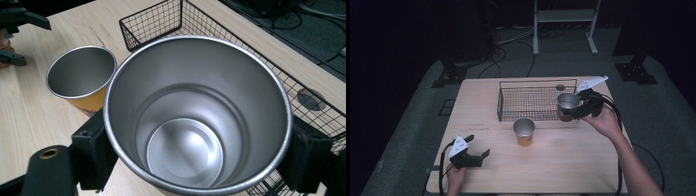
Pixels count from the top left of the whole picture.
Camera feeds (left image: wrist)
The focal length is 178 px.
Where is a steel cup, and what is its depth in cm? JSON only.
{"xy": [196, 118], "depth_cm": 12.5}
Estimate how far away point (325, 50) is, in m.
1.301
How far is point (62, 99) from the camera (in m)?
0.330
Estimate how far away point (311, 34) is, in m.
1.397
